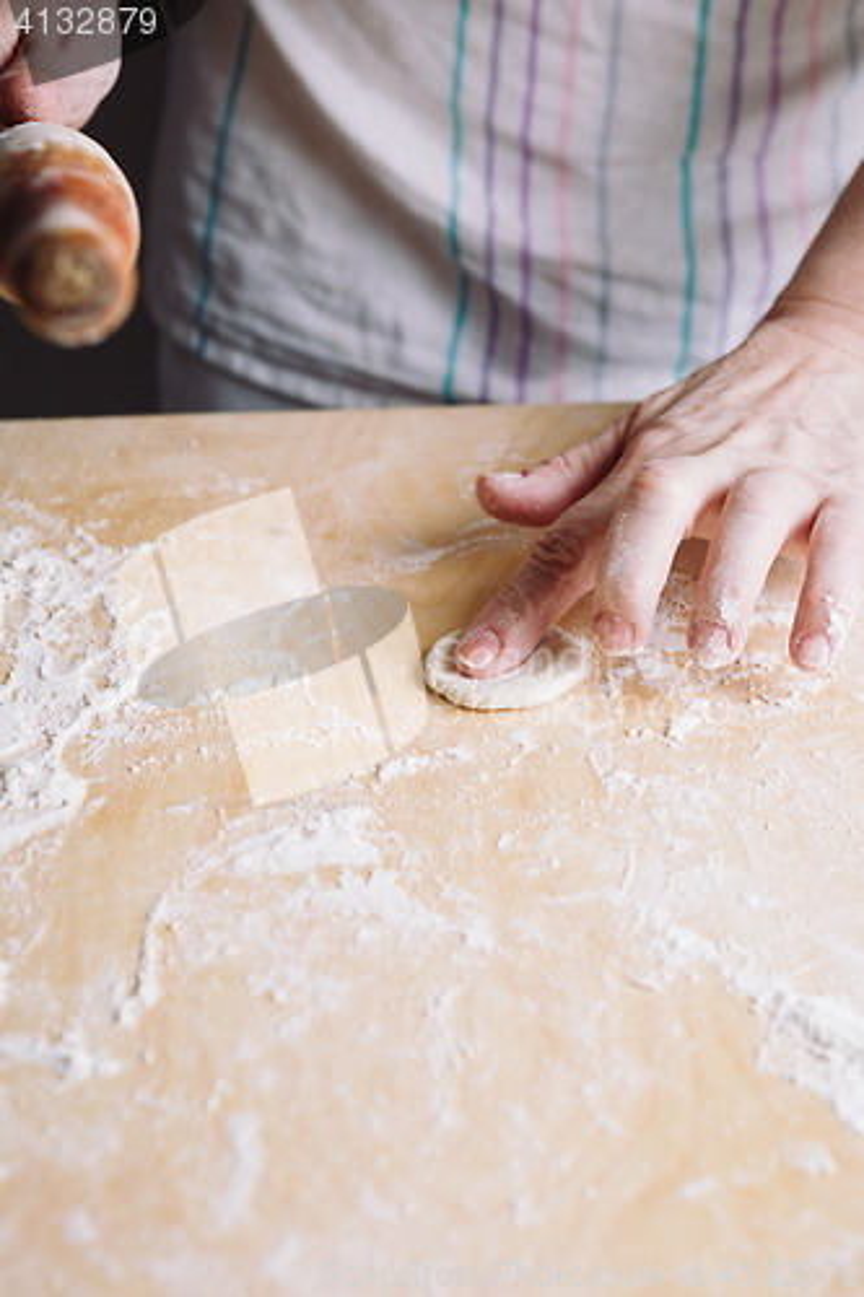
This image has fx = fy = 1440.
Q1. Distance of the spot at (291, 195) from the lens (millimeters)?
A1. 755 millimeters

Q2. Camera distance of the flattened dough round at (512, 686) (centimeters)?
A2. 52.1 centimeters

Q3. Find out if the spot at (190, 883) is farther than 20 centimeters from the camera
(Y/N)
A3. Y

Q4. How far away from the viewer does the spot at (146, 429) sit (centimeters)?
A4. 69.2 centimeters

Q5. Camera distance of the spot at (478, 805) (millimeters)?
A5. 478 millimeters

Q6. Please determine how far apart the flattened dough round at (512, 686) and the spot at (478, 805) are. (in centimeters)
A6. 5.9 centimeters

